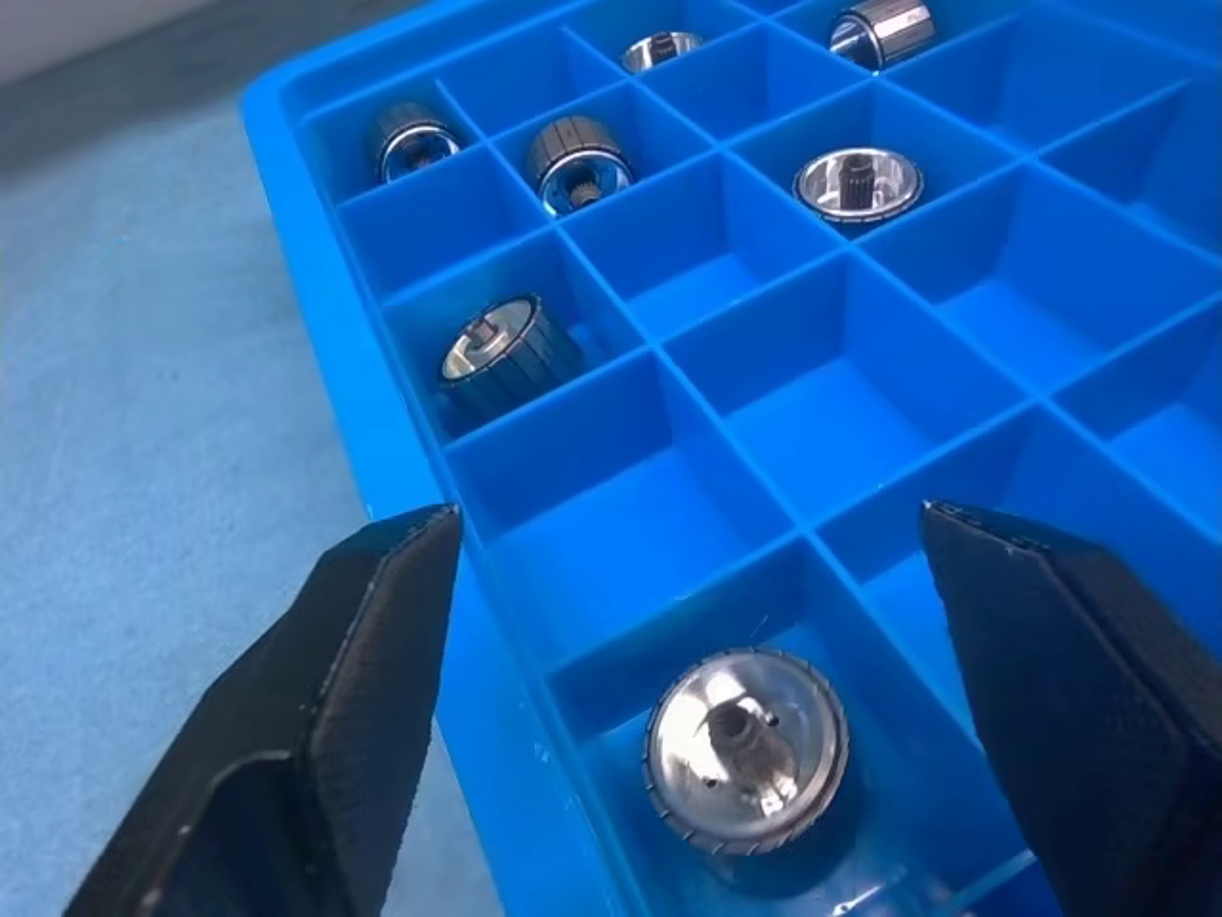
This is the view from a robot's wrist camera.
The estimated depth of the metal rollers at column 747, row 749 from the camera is 12.1 centimeters.
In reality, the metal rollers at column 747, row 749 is 3.3 centimeters wide.
